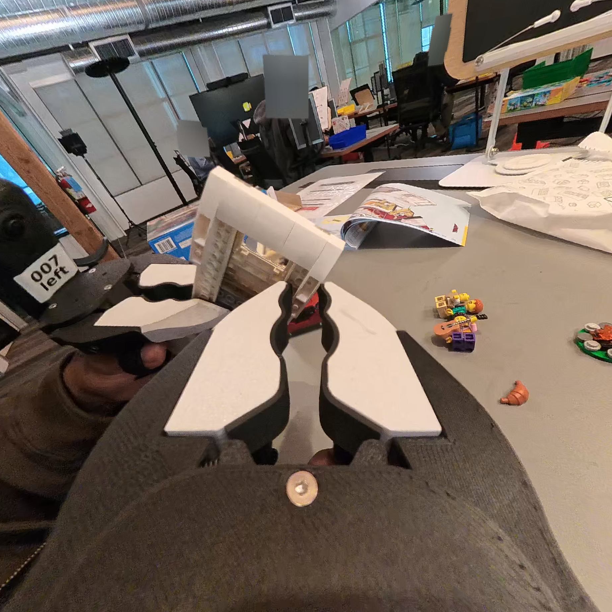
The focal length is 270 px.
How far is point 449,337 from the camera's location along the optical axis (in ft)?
0.704

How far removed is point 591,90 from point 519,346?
1.865m

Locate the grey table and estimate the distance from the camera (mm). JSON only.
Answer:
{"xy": [525, 442], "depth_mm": 155}

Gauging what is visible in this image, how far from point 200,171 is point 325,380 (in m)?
4.802

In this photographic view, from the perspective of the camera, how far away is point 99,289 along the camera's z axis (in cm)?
20.4

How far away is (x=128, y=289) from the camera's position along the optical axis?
0.215m

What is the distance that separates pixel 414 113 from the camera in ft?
11.329

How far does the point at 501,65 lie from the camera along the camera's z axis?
0.415m

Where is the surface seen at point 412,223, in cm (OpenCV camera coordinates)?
(13.8, -10.7, 34.2)

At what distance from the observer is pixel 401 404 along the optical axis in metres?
0.070

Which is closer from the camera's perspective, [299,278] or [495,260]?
[299,278]

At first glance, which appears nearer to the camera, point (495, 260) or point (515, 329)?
point (515, 329)

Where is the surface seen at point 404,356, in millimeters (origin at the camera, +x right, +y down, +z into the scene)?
(31, 16, 84)

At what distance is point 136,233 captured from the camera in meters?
5.007

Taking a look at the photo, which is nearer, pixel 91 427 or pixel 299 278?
pixel 299 278

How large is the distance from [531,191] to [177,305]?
438 millimetres

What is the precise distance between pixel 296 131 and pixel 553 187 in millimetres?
2080

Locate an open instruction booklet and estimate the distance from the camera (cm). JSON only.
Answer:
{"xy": [404, 215], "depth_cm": 35.6}

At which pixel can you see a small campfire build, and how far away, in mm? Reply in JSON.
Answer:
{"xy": [604, 340], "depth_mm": 177}

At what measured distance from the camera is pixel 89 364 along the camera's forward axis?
0.219 metres
